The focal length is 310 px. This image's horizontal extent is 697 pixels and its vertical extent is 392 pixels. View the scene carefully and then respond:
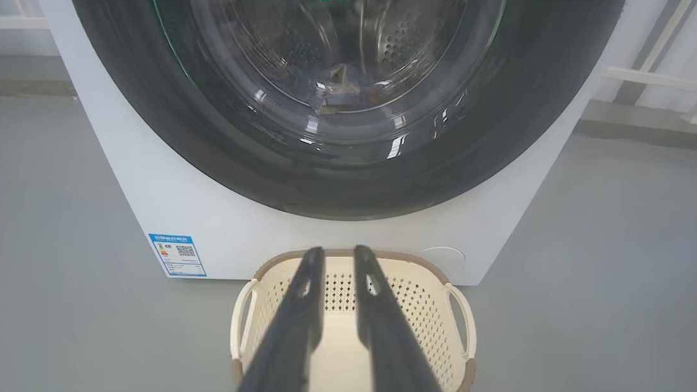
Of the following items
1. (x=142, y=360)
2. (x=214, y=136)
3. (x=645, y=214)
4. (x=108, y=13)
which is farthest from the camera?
(x=645, y=214)

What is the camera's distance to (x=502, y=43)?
0.28m

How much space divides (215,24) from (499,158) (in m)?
0.33

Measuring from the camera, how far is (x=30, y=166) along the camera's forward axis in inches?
27.82

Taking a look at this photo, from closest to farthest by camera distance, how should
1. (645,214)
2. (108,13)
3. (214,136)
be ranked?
1. (108,13)
2. (214,136)
3. (645,214)

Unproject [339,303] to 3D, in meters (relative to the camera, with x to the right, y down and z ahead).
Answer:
(-0.013, 0.179, 0.515)

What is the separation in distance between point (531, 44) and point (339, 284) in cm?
39.6

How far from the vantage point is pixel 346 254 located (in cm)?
46.3

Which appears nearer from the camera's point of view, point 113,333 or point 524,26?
point 524,26

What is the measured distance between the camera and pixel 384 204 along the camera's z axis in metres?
0.38

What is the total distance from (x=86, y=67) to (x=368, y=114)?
306 millimetres

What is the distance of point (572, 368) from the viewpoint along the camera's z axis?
1.550 feet

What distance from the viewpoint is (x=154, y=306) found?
1.669ft

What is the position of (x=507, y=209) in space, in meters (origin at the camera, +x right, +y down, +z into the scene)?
(0.233, 0.020, 0.450)

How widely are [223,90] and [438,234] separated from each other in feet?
1.16

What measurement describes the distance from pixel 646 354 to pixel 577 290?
0.14m

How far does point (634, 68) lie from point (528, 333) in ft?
4.22

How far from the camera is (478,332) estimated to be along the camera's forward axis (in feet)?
1.68

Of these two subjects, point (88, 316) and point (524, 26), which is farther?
point (88, 316)

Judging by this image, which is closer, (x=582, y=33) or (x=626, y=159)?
(x=582, y=33)

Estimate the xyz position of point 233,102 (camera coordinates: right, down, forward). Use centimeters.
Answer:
(-12.2, -9.9, 32.9)

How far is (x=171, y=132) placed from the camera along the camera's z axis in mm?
322

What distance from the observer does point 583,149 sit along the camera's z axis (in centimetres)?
104.9
